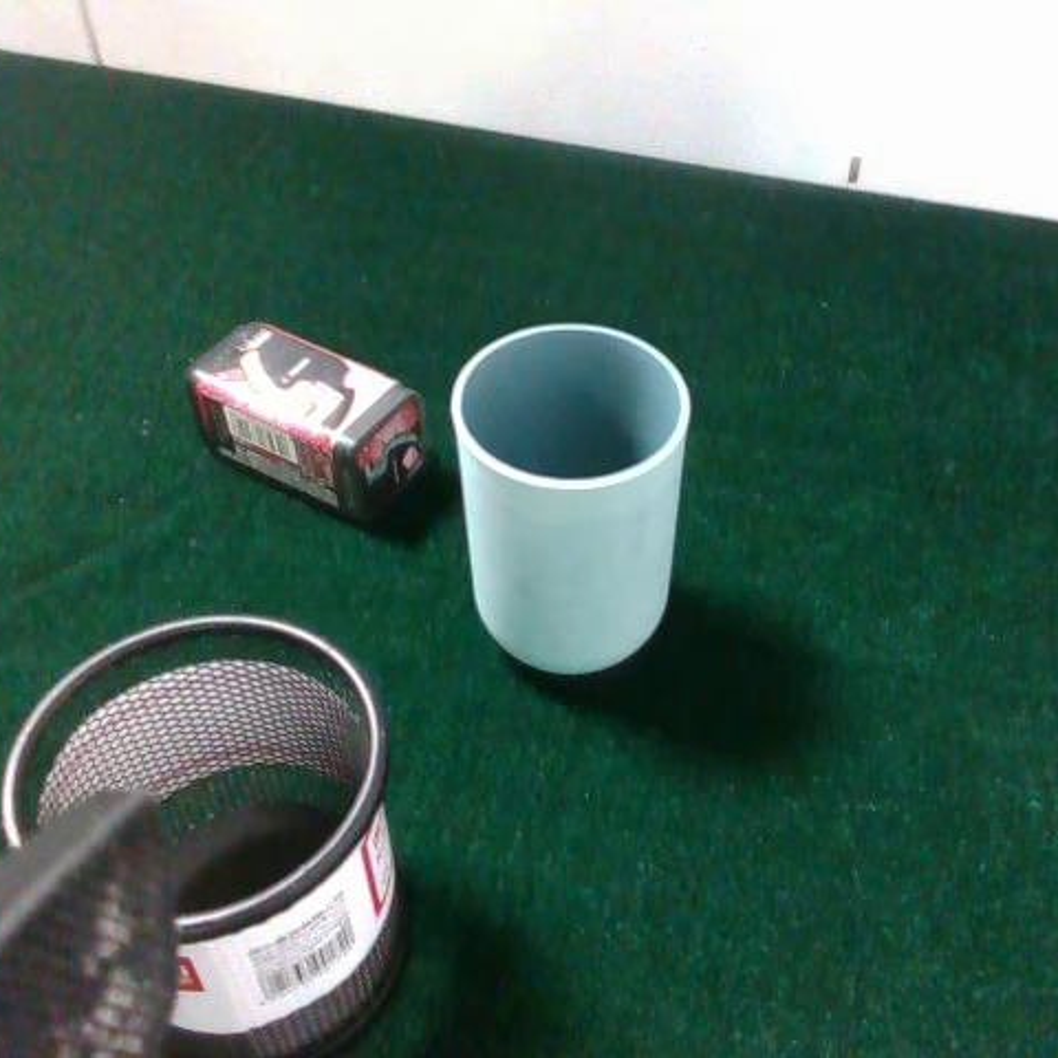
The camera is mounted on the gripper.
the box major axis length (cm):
9.1
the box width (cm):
5.5
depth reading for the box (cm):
48.2
